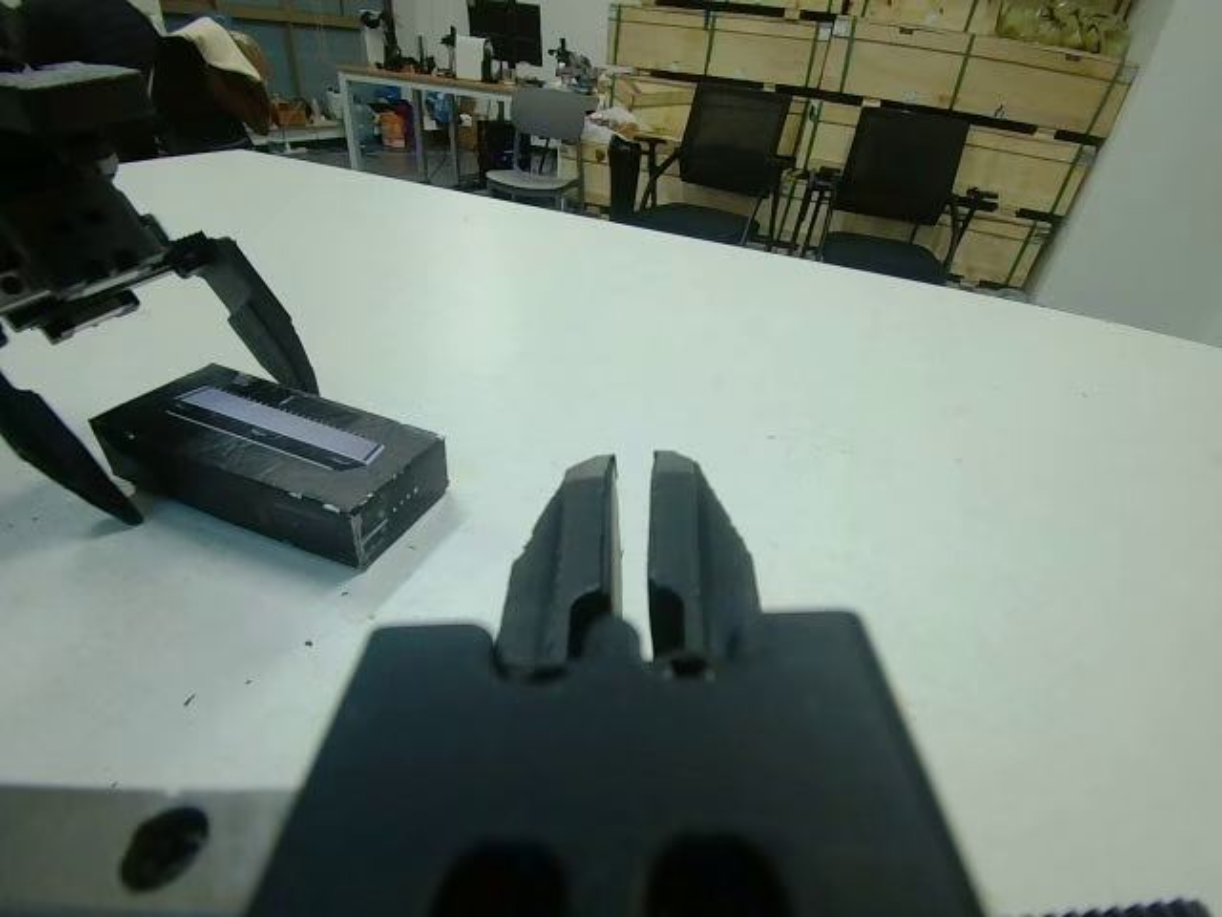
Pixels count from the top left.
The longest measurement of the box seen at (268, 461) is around 12.7 cm.
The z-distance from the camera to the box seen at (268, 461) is 20.7 cm.
